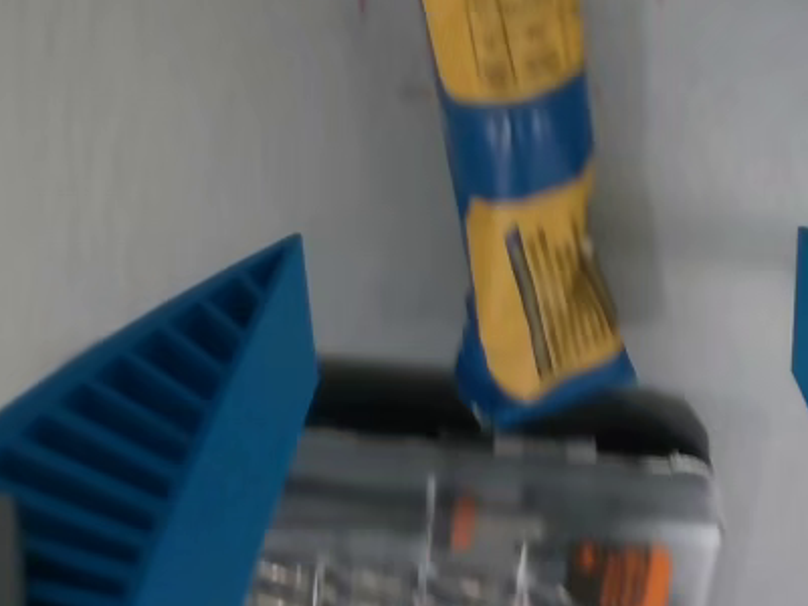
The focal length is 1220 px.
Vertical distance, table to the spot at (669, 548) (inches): 1
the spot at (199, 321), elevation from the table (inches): 6
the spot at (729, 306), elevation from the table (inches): 0
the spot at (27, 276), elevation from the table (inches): 0
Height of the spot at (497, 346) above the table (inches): 1
